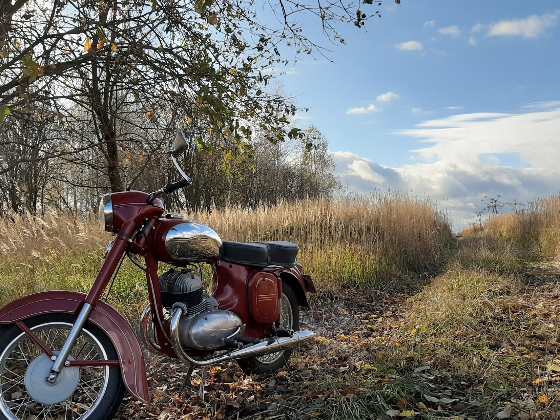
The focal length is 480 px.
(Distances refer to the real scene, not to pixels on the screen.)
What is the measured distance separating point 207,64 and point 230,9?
136cm

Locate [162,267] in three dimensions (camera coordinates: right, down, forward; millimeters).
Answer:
(-1518, 746, 6160)

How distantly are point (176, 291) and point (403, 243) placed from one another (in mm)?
6543

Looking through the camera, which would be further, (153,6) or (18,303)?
(153,6)

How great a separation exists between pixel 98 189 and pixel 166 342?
1191cm

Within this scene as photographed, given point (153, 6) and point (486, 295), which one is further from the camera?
point (486, 295)

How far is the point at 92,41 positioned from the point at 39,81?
1.33 m

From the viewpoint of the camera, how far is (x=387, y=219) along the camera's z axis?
9.01 metres

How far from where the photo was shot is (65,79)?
232 inches

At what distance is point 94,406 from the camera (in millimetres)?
2561

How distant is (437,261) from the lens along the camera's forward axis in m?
9.31

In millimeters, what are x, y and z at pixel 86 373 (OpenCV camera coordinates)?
(-1486, 1254, 3647)

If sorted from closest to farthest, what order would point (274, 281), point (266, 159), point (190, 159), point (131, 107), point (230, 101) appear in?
1. point (274, 281)
2. point (230, 101)
3. point (131, 107)
4. point (190, 159)
5. point (266, 159)

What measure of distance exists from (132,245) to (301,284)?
1.54 meters

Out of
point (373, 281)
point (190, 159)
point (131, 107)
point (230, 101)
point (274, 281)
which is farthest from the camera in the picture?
point (190, 159)

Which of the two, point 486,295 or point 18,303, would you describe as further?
point 486,295

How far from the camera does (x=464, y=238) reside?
14396mm

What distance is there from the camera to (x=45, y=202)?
1572cm

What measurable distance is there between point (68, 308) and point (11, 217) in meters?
7.17

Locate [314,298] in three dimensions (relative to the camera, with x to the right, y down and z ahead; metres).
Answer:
(0.45, 1.16, 6.31)

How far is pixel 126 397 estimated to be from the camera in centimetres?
346

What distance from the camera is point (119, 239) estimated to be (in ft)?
8.77

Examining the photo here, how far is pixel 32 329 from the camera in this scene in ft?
8.18
